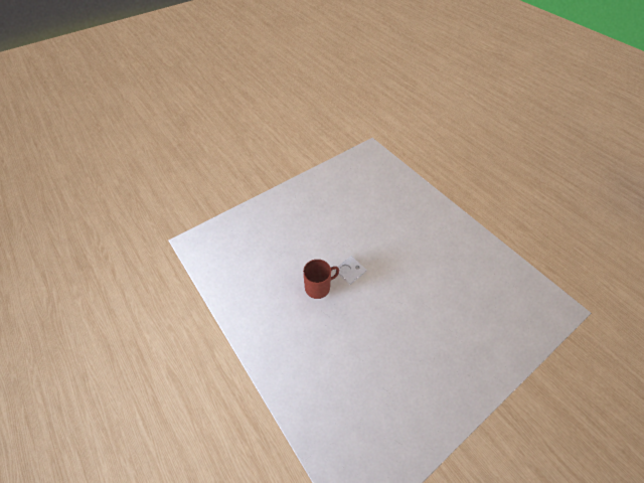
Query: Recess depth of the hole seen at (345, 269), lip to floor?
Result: 0.9 cm
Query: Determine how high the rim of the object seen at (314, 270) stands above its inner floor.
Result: 9.7 cm
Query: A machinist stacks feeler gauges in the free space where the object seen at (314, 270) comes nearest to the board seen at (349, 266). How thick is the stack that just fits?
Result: 2.5 cm
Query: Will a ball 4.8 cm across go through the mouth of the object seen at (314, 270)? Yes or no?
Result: Yes
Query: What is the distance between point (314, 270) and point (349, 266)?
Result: 12.2 cm
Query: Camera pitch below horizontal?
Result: 55 deg
